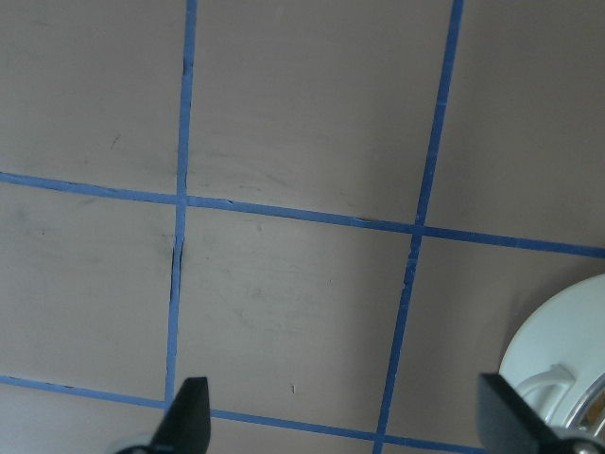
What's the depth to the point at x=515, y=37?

~39.1 centimetres

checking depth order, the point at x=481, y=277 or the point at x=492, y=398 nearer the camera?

the point at x=492, y=398

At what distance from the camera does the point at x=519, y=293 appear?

~44.1 centimetres

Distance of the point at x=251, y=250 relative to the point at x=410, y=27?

~25.9 centimetres

